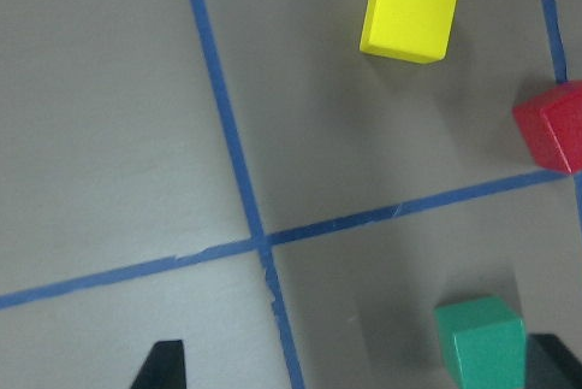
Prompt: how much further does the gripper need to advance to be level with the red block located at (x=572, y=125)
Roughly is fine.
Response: 21 centimetres

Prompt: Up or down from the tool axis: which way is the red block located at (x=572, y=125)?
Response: Up

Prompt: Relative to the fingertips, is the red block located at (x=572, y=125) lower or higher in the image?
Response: Higher

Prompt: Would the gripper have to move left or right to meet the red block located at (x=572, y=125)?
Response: Right

